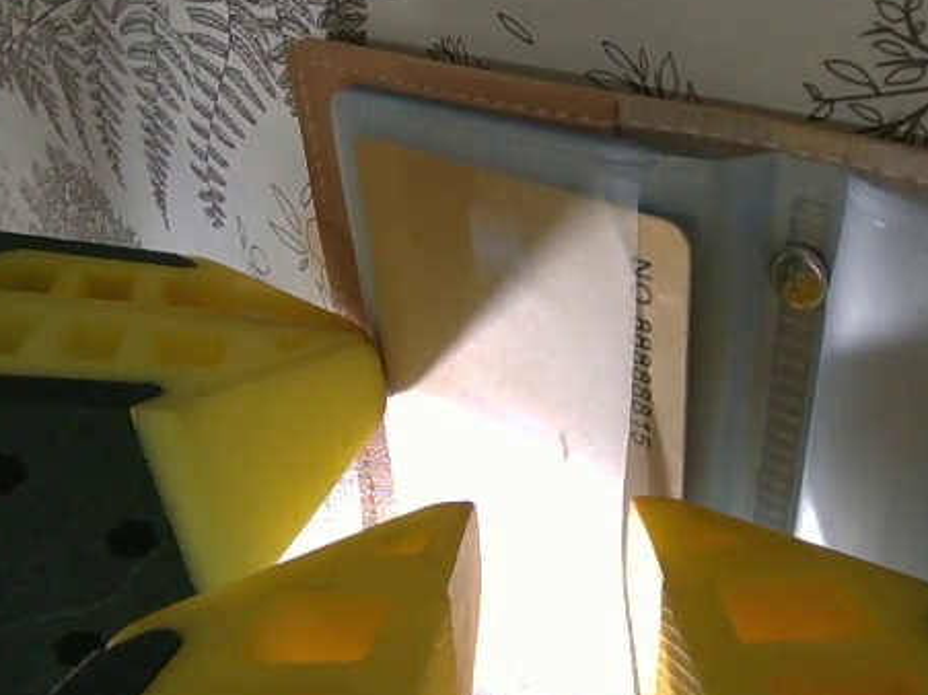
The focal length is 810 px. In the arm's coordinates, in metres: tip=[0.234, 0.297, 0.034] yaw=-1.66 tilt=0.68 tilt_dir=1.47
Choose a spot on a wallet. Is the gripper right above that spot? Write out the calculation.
Wallet: at (912, 356)
Going straight down, the gripper lands at: (632, 462)
Error right in the picture ≈ 0.030 m
Error up in the picture ≈ 0.027 m
Picture right, in the arm's axes = (cos(yaw), sin(yaw)) = (cos(-1.66), sin(-1.66)) = (-0.089, -0.996)
Picture up, in the arm's axes = (-sin(yaw), cos(yaw)) = (0.996, -0.089)
Move = error right × picture right + error up × picture up = 0.030 × (-0.089, -0.996) + 0.027 × (0.996, -0.089) = (0.024, -0.032) m
New position = tip + move = (0.234, 0.297) + (0.024, -0.032) = (0.258, 0.265) m
Length of the move = √(0.024² + (-0.032)²) = 0.040 m
Lined up (within 0.02 m)? 0.040 ≥ 0.02, so no
